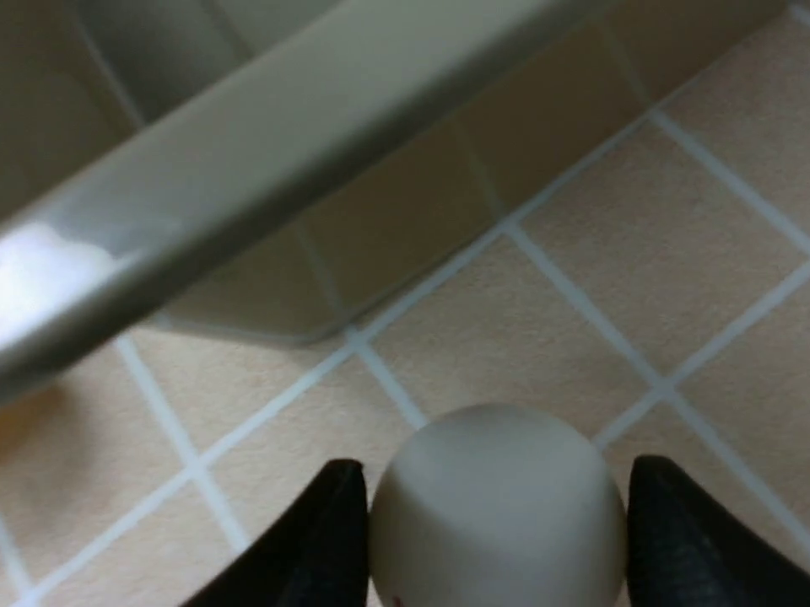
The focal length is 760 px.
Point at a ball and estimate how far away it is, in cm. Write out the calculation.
Location: (499, 532)
Edges: (372, 506), (623, 506)
Span in pixels = 623 - 372 = 251 px
Real span ~ 3.6 cm
Distance = focal length * real span / span in pixels = 760 * 3.6 / 251 = 10.9 cm
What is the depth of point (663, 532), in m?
0.097
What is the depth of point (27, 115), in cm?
14.1
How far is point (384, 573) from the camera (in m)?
0.107
